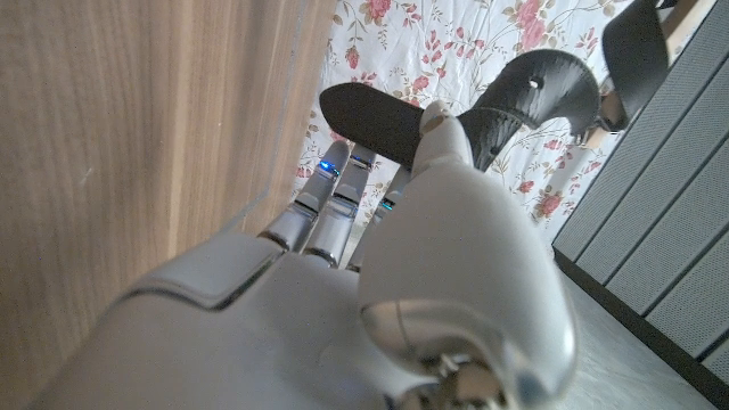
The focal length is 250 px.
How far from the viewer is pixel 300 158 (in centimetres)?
74.6

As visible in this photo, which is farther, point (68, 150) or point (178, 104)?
point (178, 104)

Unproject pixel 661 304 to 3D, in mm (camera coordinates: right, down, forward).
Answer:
(1250, 358, 1084)

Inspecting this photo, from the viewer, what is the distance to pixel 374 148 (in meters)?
0.143

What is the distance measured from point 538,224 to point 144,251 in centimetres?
97.5

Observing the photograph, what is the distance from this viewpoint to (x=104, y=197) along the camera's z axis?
0.157 meters

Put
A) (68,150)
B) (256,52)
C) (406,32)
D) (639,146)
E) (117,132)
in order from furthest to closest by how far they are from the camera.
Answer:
1. (639,146)
2. (406,32)
3. (256,52)
4. (117,132)
5. (68,150)

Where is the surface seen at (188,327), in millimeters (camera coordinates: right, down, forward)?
(-36, 21, 50)

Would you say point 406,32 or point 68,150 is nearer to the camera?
point 68,150

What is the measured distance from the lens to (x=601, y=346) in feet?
3.073

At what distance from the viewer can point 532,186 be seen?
79.0cm

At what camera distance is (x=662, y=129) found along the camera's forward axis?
1.286 m

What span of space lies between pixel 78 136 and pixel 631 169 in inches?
77.84

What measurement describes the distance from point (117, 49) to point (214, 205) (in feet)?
0.620

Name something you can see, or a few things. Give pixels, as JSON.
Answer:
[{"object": "dark strap", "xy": [496, 112]}]

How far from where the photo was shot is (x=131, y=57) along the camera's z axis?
0.482 ft

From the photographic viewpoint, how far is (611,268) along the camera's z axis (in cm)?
130.0

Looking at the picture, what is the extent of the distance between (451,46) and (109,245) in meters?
0.740
